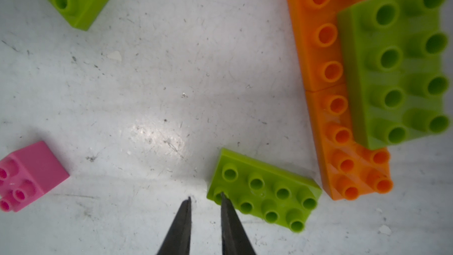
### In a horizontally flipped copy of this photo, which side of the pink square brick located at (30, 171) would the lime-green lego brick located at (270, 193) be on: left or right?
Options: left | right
left

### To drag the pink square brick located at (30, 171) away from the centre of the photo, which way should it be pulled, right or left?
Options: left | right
left

